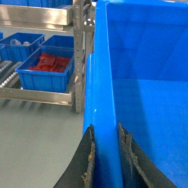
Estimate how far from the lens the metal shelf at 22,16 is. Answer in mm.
786 mm
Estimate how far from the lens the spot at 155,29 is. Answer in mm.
250 mm
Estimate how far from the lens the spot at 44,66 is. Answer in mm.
1250 mm
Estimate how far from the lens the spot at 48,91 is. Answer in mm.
1087 mm
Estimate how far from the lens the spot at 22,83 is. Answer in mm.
1068 mm
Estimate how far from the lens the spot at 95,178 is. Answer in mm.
76 mm
